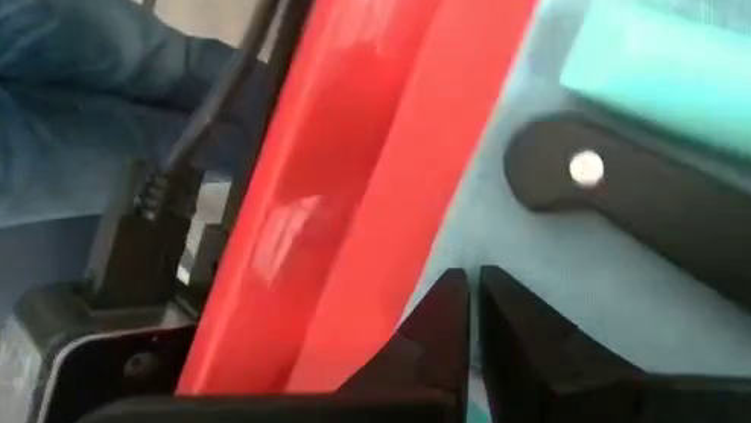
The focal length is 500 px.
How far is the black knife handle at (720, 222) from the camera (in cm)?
8.6
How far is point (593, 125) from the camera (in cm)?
9.6
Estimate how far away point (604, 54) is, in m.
0.092
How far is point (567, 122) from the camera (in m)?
0.097
